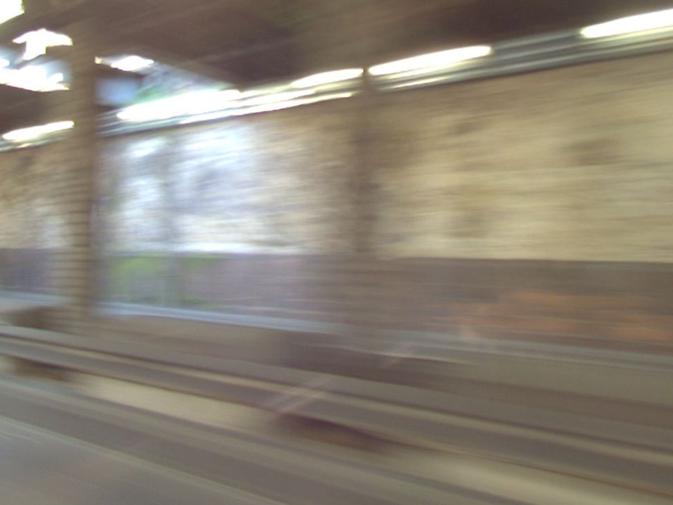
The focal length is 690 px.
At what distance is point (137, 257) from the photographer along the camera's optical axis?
1495 cm

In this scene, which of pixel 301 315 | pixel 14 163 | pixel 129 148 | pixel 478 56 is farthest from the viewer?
pixel 14 163

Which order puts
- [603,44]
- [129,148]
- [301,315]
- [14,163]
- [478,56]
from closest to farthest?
[603,44] → [478,56] → [301,315] → [129,148] → [14,163]

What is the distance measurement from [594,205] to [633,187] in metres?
0.52

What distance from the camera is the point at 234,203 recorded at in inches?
535

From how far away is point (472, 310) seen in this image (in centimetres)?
1092

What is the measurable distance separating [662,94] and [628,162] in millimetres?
929

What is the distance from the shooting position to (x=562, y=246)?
10.3 m

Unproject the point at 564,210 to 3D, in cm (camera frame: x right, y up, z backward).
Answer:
(315, 58, -1032)

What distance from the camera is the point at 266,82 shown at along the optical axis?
12541 mm

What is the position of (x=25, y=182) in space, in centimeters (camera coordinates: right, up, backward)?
(-840, 183, -1748)

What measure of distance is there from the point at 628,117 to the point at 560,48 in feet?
4.23

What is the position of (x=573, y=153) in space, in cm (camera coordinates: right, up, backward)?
(325, 136, -1020)

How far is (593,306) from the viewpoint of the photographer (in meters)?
10.0

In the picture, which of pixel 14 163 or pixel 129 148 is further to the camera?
pixel 14 163

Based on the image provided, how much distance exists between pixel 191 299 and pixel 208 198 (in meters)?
2.08

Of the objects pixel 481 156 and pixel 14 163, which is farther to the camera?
pixel 14 163

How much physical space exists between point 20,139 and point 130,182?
4.44 metres

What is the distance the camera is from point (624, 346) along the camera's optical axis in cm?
934

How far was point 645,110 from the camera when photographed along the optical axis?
9.74 meters

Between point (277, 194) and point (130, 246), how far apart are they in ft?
13.9

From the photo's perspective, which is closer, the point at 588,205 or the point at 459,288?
the point at 588,205

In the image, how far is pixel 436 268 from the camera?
11.2m
